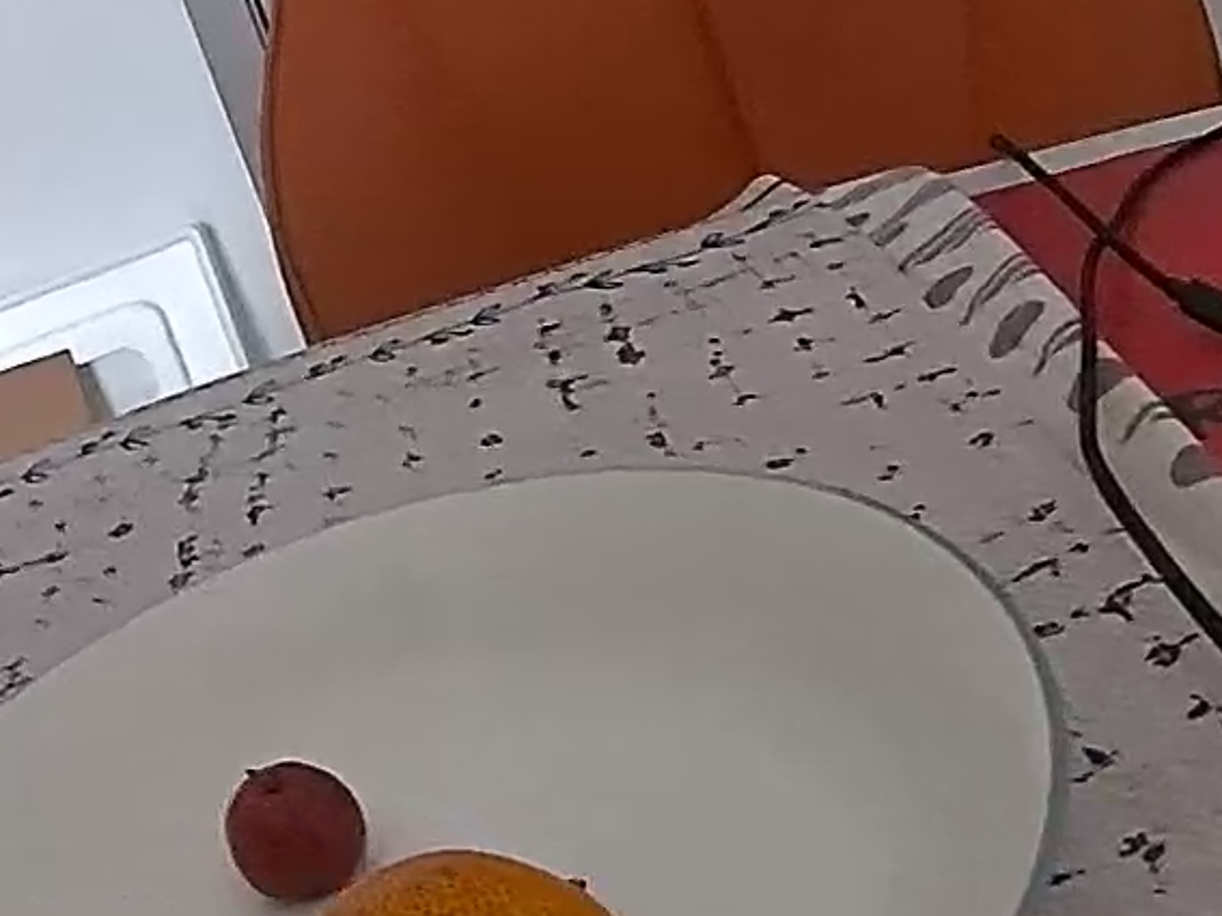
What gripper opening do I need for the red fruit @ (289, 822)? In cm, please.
2.5 centimetres
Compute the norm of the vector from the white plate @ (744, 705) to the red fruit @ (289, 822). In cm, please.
8.0 centimetres
